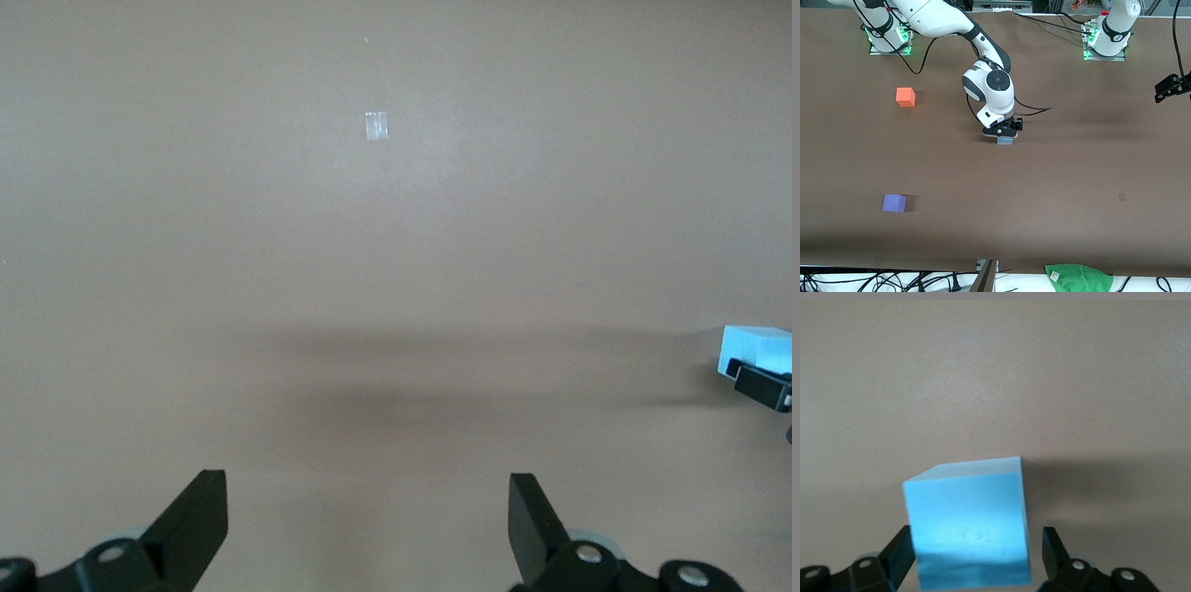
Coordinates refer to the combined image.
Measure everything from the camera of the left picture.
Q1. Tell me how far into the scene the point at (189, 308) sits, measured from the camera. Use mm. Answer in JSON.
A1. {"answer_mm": 585}

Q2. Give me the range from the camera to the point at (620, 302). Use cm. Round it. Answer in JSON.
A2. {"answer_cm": 58}

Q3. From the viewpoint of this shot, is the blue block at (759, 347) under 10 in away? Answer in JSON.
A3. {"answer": false}

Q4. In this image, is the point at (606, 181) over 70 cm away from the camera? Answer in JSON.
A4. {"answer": false}

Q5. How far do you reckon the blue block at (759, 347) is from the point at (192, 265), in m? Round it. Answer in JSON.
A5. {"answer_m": 0.66}

